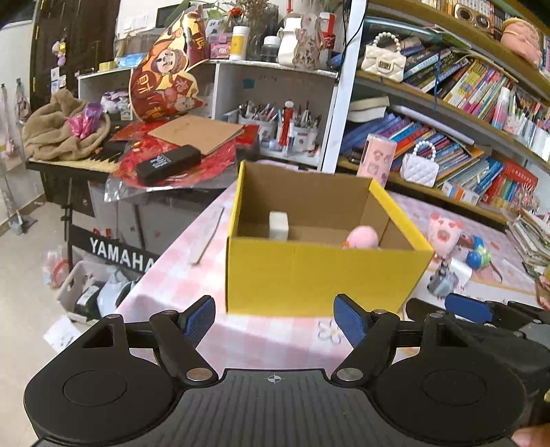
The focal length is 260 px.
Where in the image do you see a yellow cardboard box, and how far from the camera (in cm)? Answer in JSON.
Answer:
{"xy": [320, 275], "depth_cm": 27.2}

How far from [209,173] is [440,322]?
22.89 inches

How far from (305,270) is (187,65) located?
2.532ft

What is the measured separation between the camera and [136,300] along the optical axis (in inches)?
12.30

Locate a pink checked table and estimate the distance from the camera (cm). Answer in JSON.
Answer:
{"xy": [275, 340], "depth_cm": 28.7}

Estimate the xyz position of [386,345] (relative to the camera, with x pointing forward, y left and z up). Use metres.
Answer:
(0.073, -0.036, -0.035)

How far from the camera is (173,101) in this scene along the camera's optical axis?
2.382 ft

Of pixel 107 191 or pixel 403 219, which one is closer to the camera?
pixel 403 219

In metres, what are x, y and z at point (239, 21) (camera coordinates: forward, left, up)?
(0.701, 0.137, 0.809)

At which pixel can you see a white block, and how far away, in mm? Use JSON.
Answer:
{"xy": [278, 225], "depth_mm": 407}

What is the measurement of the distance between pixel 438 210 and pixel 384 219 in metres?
0.46

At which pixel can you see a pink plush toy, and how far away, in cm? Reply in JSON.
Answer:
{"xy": [363, 237], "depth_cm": 34.5}

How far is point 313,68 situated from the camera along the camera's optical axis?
2.087 ft

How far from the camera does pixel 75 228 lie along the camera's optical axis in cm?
94.4

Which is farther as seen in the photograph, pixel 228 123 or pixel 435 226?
pixel 228 123

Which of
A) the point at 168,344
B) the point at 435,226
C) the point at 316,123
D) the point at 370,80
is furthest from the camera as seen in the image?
the point at 316,123

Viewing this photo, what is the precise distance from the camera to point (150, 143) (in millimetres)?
660

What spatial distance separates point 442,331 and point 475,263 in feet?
1.75

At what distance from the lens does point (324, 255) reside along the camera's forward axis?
0.836 feet

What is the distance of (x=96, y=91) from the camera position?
88.7 centimetres

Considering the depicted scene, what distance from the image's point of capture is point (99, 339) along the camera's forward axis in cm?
7.3
